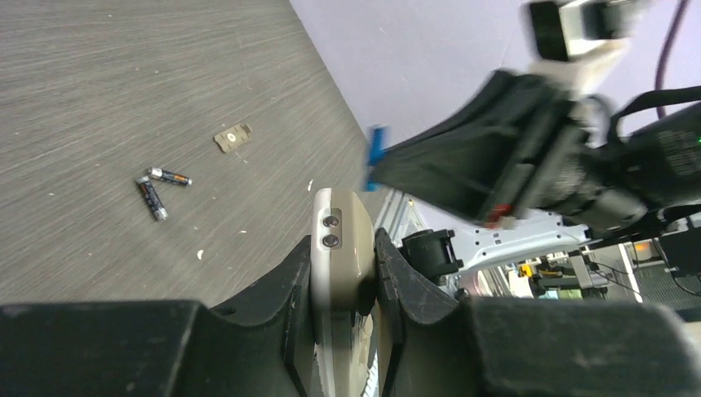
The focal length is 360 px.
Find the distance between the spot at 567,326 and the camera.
about 3.3 cm
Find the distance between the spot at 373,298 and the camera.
about 11.5 cm
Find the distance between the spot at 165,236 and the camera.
about 33.4 cm
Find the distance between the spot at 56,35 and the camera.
about 31.1 cm
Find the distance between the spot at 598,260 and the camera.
about 97.1 cm
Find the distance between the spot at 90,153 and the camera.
about 30.1 cm
